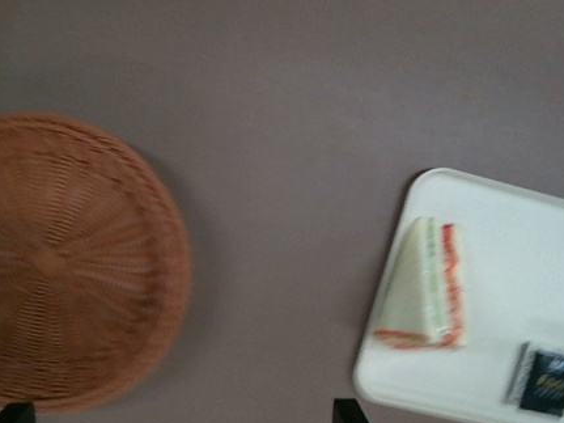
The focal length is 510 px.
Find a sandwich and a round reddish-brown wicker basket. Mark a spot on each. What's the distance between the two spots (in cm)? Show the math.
Sandwich: pixel (423, 290), depth ≈ 48.8 cm
Round reddish-brown wicker basket: pixel (39, 261), depth ≈ 51.9 cm
Gap across the image ≈ 38.3 cm
Depth gap = 51.9 - 48.8 = 3.1 cm
Straight-line distance = √(gap across the image² + depth gap²) = √(38.3² + 3.1²) = 38.4 cm
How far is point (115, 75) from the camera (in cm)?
50.9
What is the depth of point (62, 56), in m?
0.504
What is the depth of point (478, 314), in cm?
56.6
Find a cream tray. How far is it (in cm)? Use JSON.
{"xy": [560, 245], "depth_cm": 55.6}
